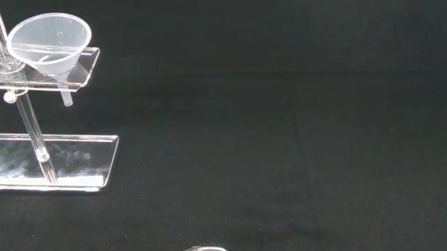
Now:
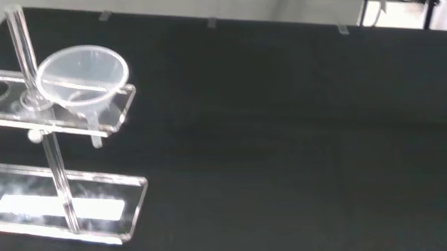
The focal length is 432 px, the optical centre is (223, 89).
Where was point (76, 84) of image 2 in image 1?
[44, 49]
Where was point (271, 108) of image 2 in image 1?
[230, 67]
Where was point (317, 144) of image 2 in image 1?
[272, 97]
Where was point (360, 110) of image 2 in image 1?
[311, 65]
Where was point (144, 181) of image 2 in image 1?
[115, 137]
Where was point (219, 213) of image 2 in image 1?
[185, 159]
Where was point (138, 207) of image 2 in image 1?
[112, 159]
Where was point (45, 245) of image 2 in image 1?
[28, 198]
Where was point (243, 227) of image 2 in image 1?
[207, 170]
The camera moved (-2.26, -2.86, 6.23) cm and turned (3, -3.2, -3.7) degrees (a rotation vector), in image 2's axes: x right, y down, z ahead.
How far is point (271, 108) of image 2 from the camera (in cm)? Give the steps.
Match in image 1: (230, 67)
Lens distortion: small
Without the rotation = (230, 67) rotated by (-3, 3.2, 3.7) degrees = (255, 91)
Parallax in y = 91 - 108 = -17 px
Pixels from centre = 91 - 89 = 2 px
Depth = (focal length · move down - pixels from centre · move ahead) / parallax = (432 · (-2.86) - 2 · 6.23) / (-17) = (-1235.52 - 12.46) / (-17) = -1247.98 / (-17) = 73.4 cm
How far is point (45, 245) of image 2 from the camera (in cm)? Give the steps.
Match in image 1: (28, 198)
Lens distortion: small
Without the rotation = (28, 198) rotated by (-3, 3.2, 3.7) degrees = (47, 207)
Parallax in y = 207 - 245 = -38 px
Pixels from centre = 207 - 89 = 118 px
Depth = (focal length · move down - pixels from centre · move ahead) / parallax = (432 · (-2.86) - 118 · 6.23) / (-38) = (-1235.52 - 735.14) / (-38) = -1970.66 / (-38) = 51.9 cm
